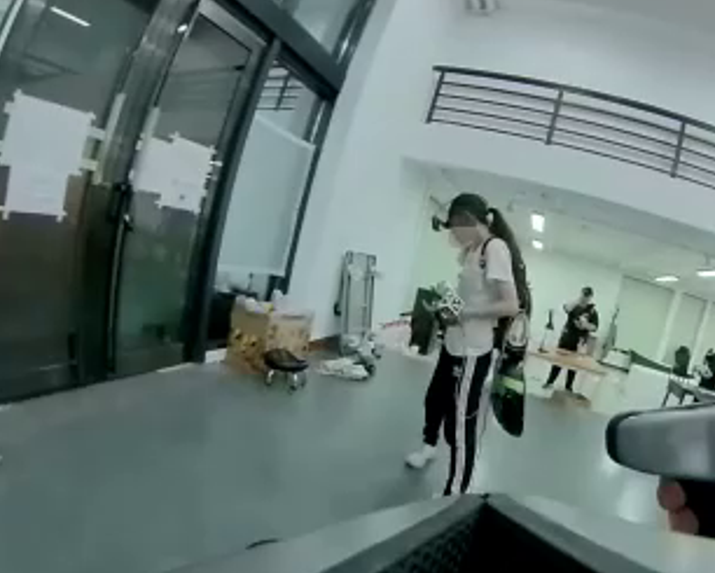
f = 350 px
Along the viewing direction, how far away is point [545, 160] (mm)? 3542 millimeters
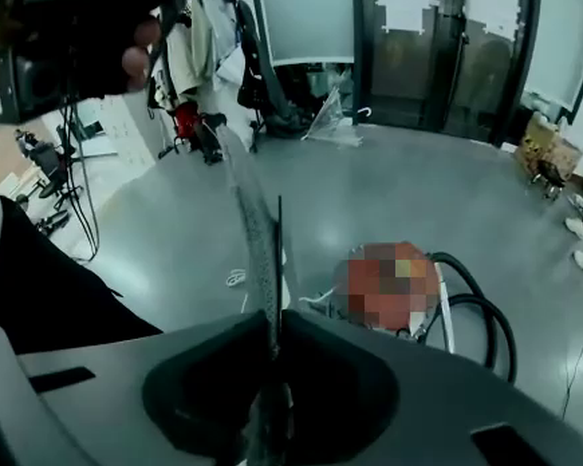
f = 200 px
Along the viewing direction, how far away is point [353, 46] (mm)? 1421 millimeters
